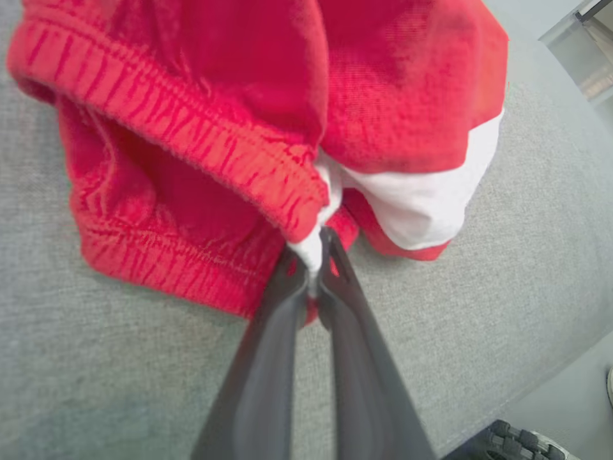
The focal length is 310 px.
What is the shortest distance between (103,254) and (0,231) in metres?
0.029

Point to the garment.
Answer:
(253, 127)

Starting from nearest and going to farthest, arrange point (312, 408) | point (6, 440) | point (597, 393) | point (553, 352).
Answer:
point (6, 440) < point (312, 408) < point (553, 352) < point (597, 393)

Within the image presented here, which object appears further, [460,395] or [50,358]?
[460,395]

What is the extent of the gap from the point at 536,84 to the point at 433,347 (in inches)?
13.50

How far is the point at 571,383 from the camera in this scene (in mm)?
698

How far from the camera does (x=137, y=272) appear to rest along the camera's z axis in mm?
96

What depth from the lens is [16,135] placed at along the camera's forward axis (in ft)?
0.308

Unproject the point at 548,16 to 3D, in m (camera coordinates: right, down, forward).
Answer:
(0.679, -0.598, 0.824)

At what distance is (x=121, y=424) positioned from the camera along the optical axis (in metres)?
0.087

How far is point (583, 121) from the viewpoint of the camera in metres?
0.372

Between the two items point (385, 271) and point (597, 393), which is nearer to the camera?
point (385, 271)

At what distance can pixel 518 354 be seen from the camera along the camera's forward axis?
0.183m

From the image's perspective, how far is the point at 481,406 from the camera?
0.531ft

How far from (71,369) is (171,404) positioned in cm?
3.0

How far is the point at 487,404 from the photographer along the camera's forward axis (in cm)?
16.5

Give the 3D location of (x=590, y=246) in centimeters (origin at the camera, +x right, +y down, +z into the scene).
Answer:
(24.7, 1.4, 26.4)

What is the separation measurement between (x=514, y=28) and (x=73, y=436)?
0.554 metres
